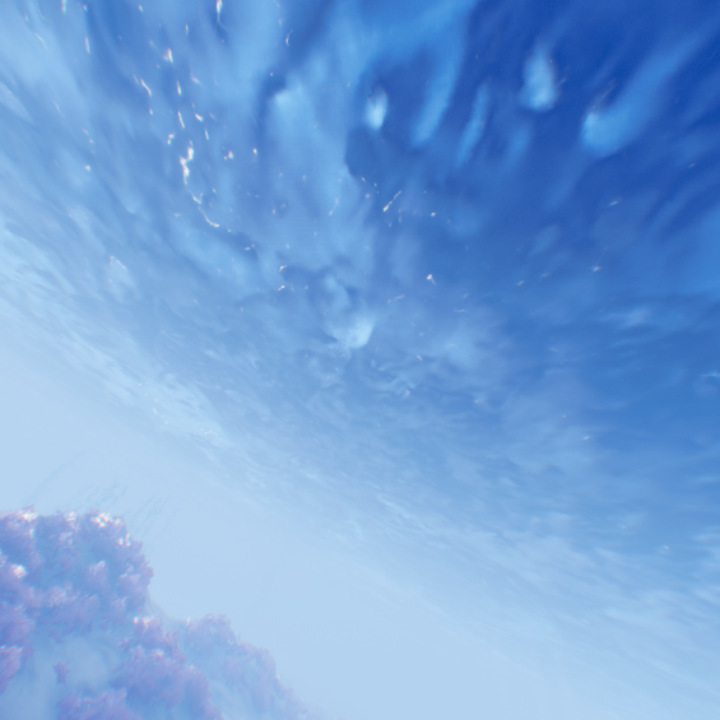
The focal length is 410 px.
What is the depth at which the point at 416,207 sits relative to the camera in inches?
368

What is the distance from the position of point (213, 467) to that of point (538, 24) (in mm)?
44090

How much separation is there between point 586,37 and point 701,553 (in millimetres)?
18036

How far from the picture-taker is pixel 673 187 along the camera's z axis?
7.03 metres

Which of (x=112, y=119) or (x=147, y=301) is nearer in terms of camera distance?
(x=112, y=119)

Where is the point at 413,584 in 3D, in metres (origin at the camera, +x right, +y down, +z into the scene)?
(5.64, 23.85, 44.63)

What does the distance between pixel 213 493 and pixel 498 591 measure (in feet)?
131

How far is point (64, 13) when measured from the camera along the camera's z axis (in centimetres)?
917

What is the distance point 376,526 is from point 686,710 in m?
30.1

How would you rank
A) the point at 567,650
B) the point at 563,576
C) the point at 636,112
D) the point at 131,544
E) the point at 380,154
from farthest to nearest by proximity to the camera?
the point at 567,650 → the point at 563,576 → the point at 131,544 → the point at 380,154 → the point at 636,112

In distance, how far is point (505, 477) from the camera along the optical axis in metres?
17.6

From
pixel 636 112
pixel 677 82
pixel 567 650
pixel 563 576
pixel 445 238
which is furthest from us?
pixel 567 650

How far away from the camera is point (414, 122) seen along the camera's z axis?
26.0 ft

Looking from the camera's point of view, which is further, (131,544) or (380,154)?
(131,544)

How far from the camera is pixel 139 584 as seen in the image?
1420cm

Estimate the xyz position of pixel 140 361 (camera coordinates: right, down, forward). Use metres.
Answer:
(-14.42, 0.03, 26.46)

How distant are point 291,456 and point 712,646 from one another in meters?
25.4

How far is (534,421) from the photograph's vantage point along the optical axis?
542 inches

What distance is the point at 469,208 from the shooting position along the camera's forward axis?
29.0 feet

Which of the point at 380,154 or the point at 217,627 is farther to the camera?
the point at 217,627

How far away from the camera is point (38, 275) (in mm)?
22566

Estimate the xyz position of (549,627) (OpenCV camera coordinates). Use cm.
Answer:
(1513, 2132, 3380)

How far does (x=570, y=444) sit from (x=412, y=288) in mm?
7762
